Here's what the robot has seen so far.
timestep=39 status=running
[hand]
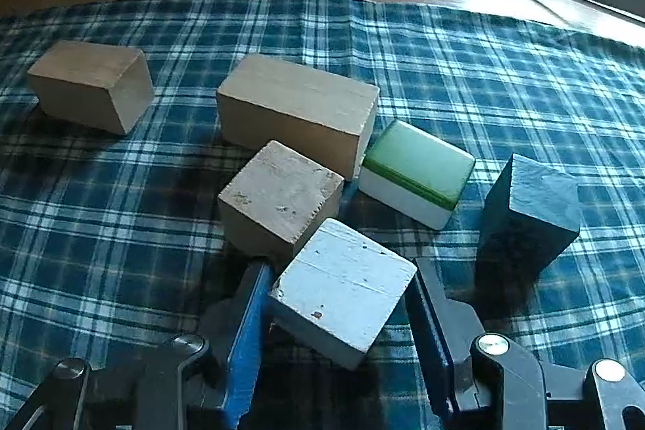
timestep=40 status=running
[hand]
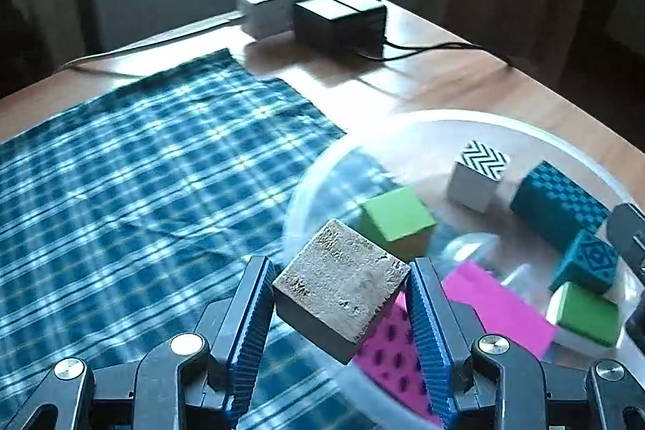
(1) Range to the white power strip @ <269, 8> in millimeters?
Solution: 386 mm
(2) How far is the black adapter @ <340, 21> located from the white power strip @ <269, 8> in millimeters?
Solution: 77 mm
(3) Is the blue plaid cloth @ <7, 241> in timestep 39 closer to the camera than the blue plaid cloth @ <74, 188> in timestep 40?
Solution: yes
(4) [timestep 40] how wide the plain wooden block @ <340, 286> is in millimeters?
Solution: 31 mm
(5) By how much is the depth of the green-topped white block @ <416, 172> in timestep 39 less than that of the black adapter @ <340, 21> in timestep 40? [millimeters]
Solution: 223 mm
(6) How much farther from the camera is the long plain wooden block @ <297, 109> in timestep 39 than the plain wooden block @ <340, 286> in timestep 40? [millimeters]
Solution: 39 mm
